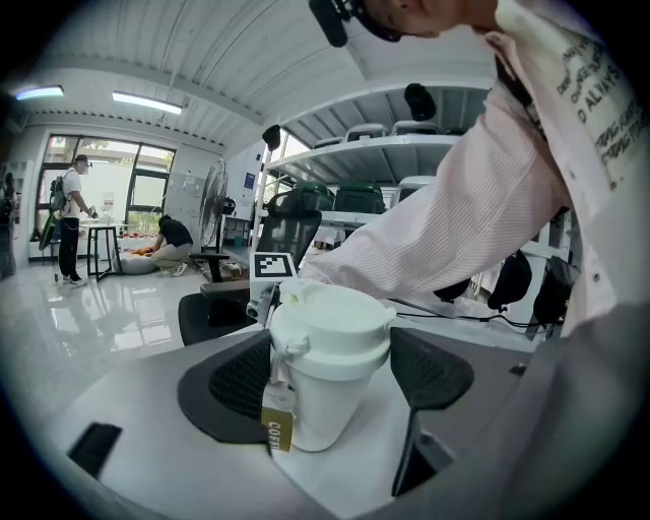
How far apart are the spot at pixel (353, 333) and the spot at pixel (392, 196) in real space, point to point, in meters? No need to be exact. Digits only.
0.85
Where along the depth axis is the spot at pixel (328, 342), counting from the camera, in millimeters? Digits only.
65
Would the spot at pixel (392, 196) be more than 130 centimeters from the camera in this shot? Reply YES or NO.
NO
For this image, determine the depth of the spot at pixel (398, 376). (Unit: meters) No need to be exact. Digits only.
0.08
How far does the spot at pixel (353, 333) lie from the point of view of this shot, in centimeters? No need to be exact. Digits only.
7
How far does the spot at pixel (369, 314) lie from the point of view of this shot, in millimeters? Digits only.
83
